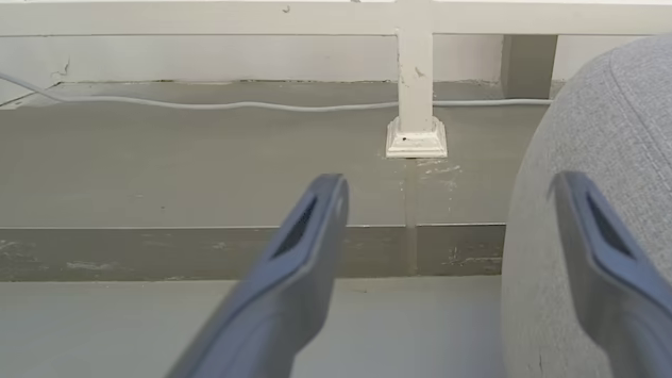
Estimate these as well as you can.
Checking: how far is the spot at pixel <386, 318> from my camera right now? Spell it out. Five hundred twenty-six millimetres.
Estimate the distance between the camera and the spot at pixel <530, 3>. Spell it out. Four hundred ninety-nine millimetres.
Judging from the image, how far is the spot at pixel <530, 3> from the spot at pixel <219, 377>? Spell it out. Five hundred twenty-four millimetres.
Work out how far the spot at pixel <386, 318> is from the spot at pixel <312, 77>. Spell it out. Four hundred fifty-three millimetres.
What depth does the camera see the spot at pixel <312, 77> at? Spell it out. Eight hundred forty-six millimetres.
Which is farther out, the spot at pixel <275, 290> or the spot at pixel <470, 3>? The spot at pixel <470, 3>.
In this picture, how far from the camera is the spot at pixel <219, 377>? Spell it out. Seventy-two millimetres.
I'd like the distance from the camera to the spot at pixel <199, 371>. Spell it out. Seventy-two millimetres.
